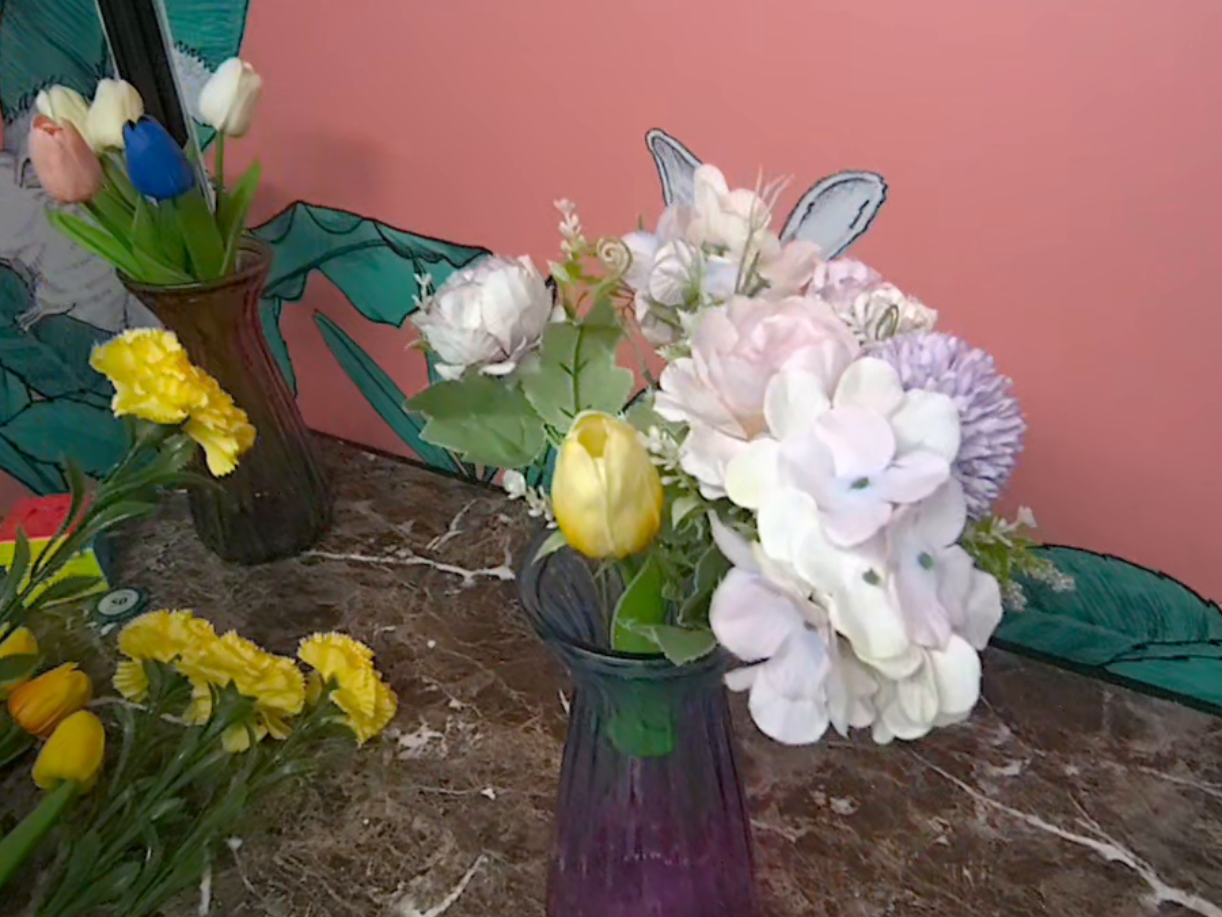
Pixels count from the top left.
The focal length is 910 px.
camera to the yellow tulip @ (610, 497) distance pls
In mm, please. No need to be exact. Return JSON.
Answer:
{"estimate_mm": 258}
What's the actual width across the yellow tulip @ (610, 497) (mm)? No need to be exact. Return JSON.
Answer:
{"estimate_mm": 32}
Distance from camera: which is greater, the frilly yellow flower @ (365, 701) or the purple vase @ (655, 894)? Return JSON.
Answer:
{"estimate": "frilly yellow flower"}
